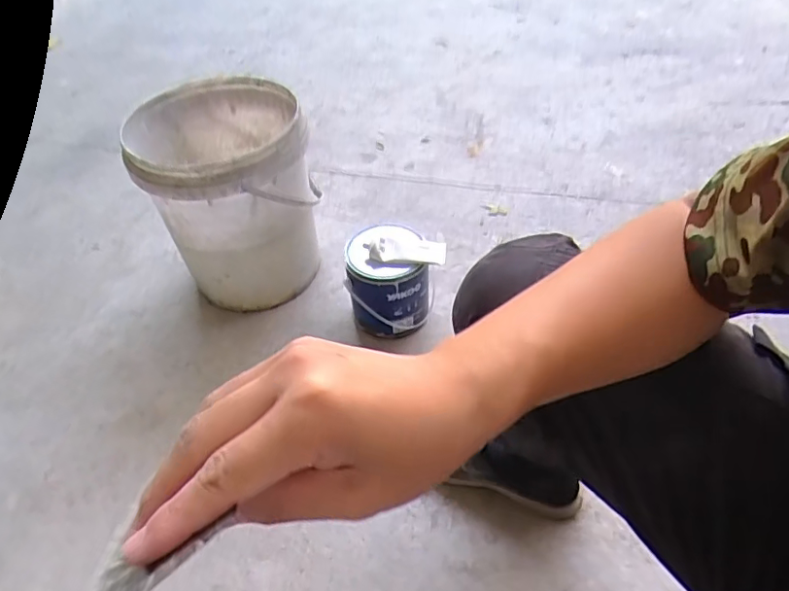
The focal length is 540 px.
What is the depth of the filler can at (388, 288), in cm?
97.1
